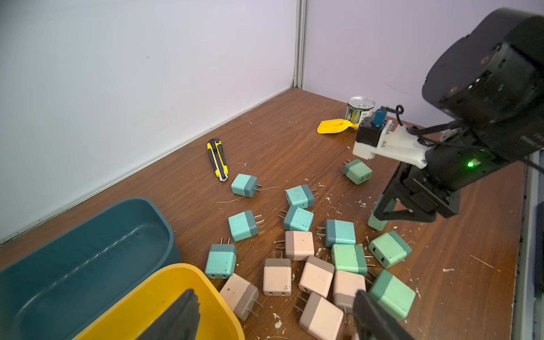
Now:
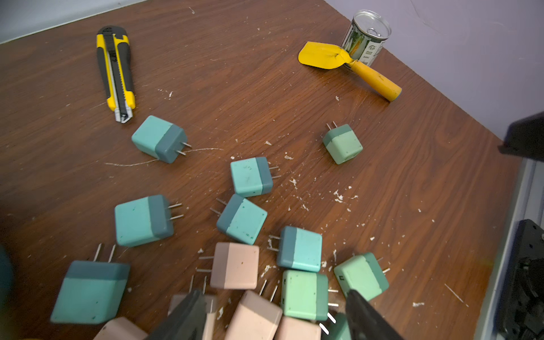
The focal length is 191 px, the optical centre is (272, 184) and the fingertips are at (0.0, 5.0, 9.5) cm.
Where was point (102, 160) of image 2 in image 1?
[214, 201]
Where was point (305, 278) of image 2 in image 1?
[346, 246]
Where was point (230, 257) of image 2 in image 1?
[295, 237]
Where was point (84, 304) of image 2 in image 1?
[221, 262]
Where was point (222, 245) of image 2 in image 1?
[289, 232]
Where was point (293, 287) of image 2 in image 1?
[338, 252]
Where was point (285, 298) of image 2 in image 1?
[334, 260]
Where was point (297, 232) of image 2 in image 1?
[335, 221]
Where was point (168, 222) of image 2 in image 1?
[256, 224]
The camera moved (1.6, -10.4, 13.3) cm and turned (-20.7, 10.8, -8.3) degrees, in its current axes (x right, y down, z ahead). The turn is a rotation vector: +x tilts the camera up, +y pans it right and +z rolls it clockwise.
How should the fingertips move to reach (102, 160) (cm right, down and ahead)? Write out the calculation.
Match in image 1: (214, 201)
Lens distortion: small
Corrected for the turn = (214, 201) rotated by (20.7, -10.8, 8.3) degrees = (171, 116)
Parallax in x = 171 − 102 = 69 px
Pixels from centre = 171 − 272 = -101 px
Depth = (focal length × move right − pixels from centre × move ahead) ÷ parallax = (191 × 1.6 − (-101) × 13.3) ÷ 69 = (305.6 − (-1343.3)) ÷ 69 = 1648.9 ÷ 69 = 23.9 cm
Right of the camera = (x − centre x) × depth ÷ focal length = (102 − 272) × 23.9 ÷ 191 = -21.3 cm
Down from the camera = (y − centre y) × depth ÷ focal length = (160 − 184) × 23.9 ÷ 191 = -3.0 cm
Offset = (right, down, depth) − fingertips = (-21.3, -3.0, 23.9) − (0.0, 5.0, 9.5) = (-21.3, -8.0, 14.4) cm
Would the fingertips close on that exact spot? no
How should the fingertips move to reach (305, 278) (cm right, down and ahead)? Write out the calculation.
Match in image 1: (346, 246)
Lens distortion: small
Corrected for the turn = (346, 246) rotated by (20.7, -10.8, 8.3) degrees = (300, 180)
Parallax in y = 180 − 278 = -98 px
Pixels from centre = 180 − 184 = -4 px
Depth = (focal length × move down − pixels from centre × move ahead) ÷ parallax = (191 × (-10.4) − (-4) × 13.3) ÷ (-98) = (-1986.4 − (-53.2)) ÷ (-98) = -1933.2 ÷ (-98) = 19.7 cm
Right of the camera ≈ 3.5 cm
Down from the camera ≈ 9.0 cm
Offset = (right, down, depth) − fingertips = (3.5, 9.0, 19.7) − (0.0, 5.0, 9.5) = (3.5, 4.0, 10.2) cm
Would the fingertips close on that exact spot? no
